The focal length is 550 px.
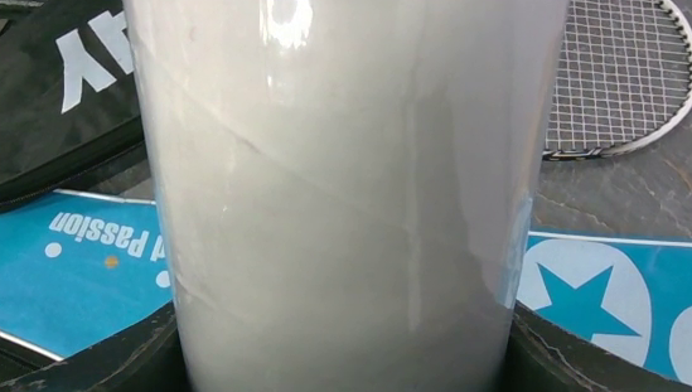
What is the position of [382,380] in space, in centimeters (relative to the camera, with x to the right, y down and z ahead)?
(0.5, 2.7, 7.8)

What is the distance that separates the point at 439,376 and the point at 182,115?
0.053 metres

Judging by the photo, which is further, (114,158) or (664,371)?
(114,158)

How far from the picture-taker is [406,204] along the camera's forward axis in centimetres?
6.9

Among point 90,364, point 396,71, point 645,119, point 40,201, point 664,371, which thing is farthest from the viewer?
point 645,119

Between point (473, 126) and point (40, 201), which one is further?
point (40, 201)

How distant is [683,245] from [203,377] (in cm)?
37.4

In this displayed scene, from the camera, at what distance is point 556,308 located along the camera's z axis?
355 millimetres

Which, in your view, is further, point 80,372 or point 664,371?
point 664,371

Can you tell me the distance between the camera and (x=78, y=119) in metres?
0.389

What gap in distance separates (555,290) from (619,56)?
21.1 cm

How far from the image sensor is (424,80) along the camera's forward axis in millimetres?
63

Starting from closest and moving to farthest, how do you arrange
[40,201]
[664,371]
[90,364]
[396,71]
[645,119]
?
[396,71]
[90,364]
[664,371]
[40,201]
[645,119]

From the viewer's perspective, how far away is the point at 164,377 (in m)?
0.093

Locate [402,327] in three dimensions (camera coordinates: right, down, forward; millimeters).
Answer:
(8, 18, 75)

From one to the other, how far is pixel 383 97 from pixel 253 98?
1.5cm

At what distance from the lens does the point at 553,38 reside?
7.3 cm

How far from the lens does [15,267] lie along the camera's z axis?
1.164 ft

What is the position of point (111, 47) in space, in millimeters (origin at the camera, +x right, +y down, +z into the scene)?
(-172, -109, 406)

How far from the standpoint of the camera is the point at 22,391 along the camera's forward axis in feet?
0.238

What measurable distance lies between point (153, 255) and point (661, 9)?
1.479 feet

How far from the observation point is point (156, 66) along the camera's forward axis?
0.071m
